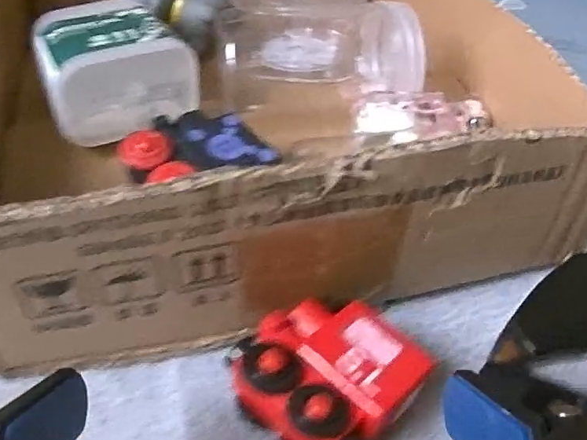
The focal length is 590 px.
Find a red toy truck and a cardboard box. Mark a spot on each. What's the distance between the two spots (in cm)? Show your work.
Red toy truck: pixel (322, 378), depth ≈ 17.4 cm
Cardboard box: pixel (56, 261), depth ≈ 15.8 cm
Gap across the image ≈ 8.4 cm
Depth gap = 17.4 − 15.8 = 1.6 cm
Straight-line distance = √(gap across the image² + depth gap²) = √(8.4² + 1.6²) = 8.6 cm
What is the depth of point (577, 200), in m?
0.20
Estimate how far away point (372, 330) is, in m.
0.18
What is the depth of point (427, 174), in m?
0.17
